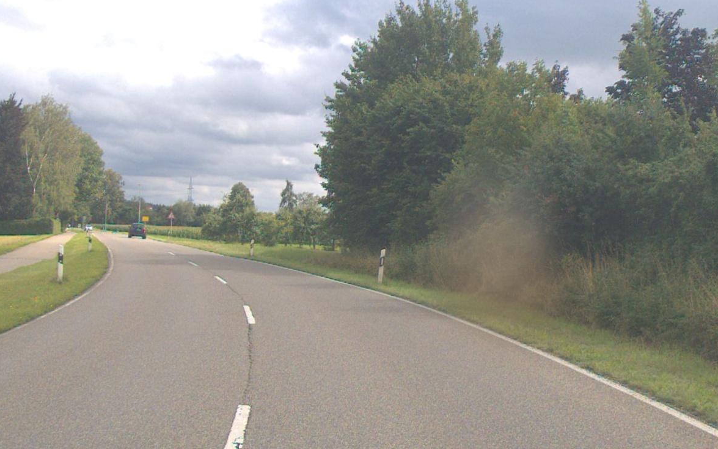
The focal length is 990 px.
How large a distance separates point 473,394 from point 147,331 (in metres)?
7.42

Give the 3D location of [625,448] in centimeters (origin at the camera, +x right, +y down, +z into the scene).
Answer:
(195, 156, 716)

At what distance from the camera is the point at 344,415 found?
848 cm

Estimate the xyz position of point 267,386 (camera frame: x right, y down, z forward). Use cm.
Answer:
(-93, 159, 1014)

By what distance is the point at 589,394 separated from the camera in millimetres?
9481

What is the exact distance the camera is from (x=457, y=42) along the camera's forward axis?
4434 cm

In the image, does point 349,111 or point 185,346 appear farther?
point 349,111

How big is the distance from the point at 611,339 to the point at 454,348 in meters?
3.19

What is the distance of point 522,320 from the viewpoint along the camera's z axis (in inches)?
703

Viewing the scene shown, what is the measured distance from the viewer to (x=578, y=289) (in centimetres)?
1807

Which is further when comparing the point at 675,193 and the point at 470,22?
the point at 470,22

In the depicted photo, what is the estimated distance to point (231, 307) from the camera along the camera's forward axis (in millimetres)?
20380

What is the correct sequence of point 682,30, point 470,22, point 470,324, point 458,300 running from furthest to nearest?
1. point 470,22
2. point 682,30
3. point 458,300
4. point 470,324

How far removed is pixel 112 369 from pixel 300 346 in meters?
3.04

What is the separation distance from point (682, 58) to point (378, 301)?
20733 millimetres

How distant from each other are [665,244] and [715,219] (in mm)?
973

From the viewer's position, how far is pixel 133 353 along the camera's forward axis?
1292cm

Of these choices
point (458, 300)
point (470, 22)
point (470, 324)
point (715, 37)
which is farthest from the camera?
point (470, 22)

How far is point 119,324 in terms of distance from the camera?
16.8 m

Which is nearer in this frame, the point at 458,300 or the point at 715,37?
the point at 458,300

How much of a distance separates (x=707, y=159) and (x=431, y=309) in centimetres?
611

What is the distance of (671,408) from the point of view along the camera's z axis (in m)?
8.76

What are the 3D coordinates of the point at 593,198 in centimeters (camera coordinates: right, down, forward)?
(455, -48, 1901)
